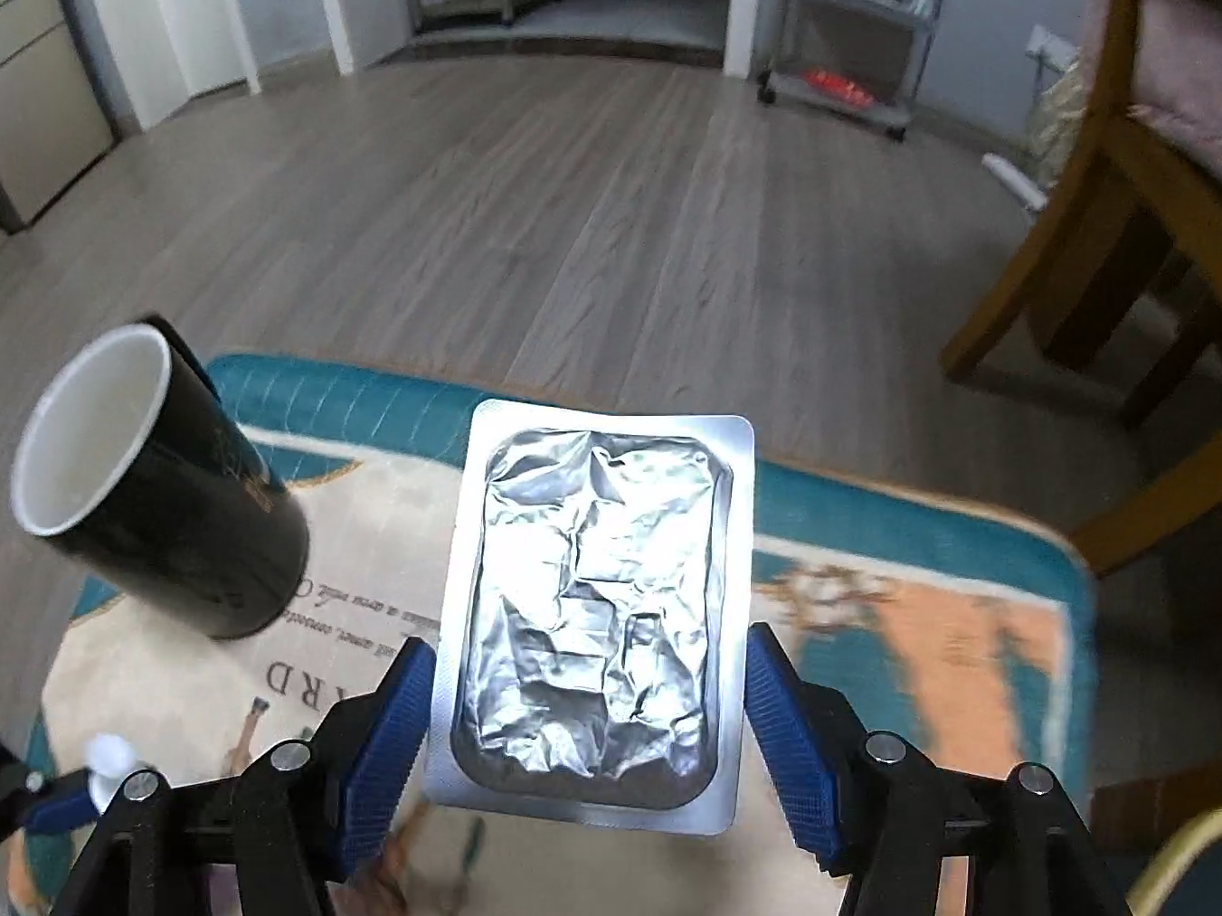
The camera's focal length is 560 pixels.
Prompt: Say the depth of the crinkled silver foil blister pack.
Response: The estimated depth of the crinkled silver foil blister pack from the camera is 111 mm.

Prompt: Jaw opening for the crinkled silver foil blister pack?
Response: From the image, the width of the crinkled silver foil blister pack is estimated at 65 mm.

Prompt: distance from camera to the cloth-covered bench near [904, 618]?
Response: The estimated depth of the cloth-covered bench from the camera is 202 mm.

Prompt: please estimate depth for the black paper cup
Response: In camera coordinates, the black paper cup has a depth of 127 mm.

